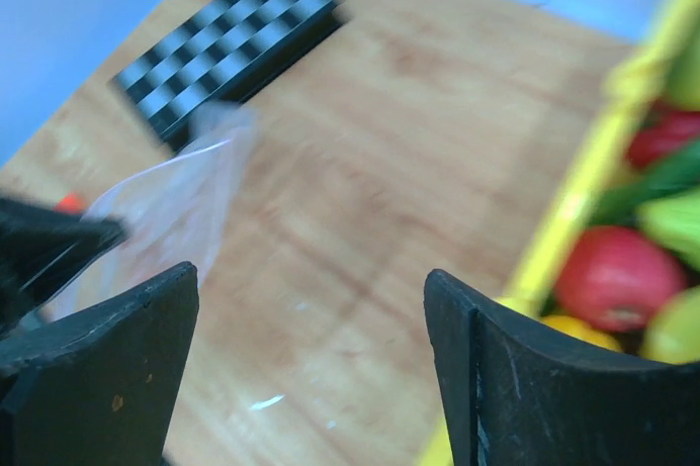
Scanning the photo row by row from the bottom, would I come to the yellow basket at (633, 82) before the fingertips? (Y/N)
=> N.
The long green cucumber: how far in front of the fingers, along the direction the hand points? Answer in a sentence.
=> Looking down the gripper's axis, the fingertips are behind the long green cucumber by 5.8in.
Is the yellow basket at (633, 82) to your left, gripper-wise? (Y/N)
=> N.
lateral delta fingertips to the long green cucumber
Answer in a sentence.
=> In the left-right direction, the long green cucumber is displaced from the claw by 10.3in to the right.
